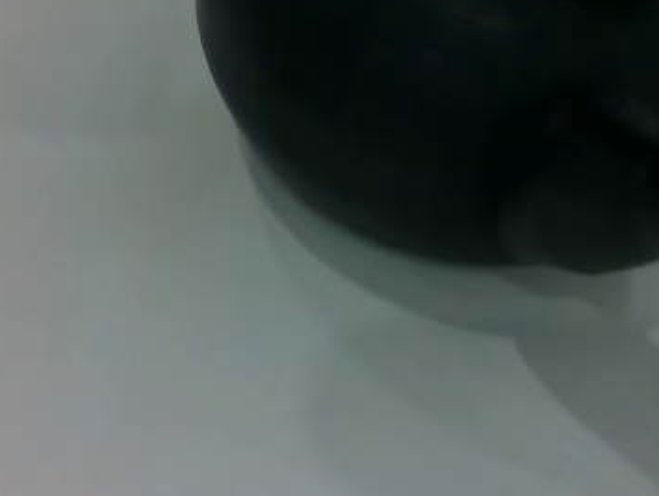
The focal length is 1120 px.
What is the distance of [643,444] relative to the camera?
0.774ft

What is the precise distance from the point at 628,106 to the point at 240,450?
3.94 inches

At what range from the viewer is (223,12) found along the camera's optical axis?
23.4 cm

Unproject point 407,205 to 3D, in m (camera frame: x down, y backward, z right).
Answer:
(-0.009, -0.223, 0.016)

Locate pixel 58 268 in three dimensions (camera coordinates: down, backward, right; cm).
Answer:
(0.4, -24.6, -5.8)

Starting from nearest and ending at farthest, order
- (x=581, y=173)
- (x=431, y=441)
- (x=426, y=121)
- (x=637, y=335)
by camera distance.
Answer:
(x=581, y=173) < (x=426, y=121) < (x=431, y=441) < (x=637, y=335)

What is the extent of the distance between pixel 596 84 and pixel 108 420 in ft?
0.374

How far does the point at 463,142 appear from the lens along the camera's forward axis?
8.18 inches

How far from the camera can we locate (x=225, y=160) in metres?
0.271

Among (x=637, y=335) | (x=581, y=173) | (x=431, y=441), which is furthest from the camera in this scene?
(x=637, y=335)

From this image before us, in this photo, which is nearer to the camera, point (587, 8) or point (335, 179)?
point (587, 8)

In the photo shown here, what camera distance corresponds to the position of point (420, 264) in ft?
0.849

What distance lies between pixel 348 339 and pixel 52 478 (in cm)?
6.6

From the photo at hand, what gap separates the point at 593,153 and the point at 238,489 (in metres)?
0.093

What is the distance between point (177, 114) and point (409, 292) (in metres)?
0.075

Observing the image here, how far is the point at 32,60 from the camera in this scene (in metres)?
0.284

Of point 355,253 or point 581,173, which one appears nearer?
point 581,173

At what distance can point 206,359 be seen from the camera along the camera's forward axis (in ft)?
0.775

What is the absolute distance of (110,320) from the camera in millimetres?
240

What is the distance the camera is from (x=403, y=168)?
21.7 centimetres

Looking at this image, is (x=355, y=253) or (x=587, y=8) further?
(x=355, y=253)

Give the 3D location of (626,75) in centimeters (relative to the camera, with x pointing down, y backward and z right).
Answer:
(-3.1, -20.1, 5.4)
